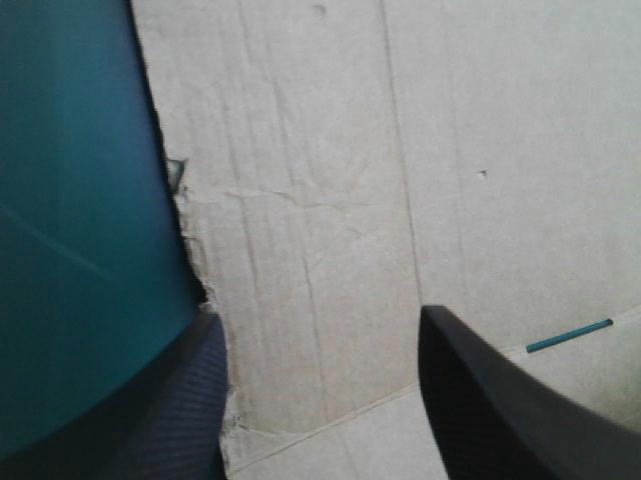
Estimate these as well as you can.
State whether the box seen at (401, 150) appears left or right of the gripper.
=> right
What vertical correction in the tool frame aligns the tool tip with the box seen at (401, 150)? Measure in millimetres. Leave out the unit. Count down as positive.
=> -22
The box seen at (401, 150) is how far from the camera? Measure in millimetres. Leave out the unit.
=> 218
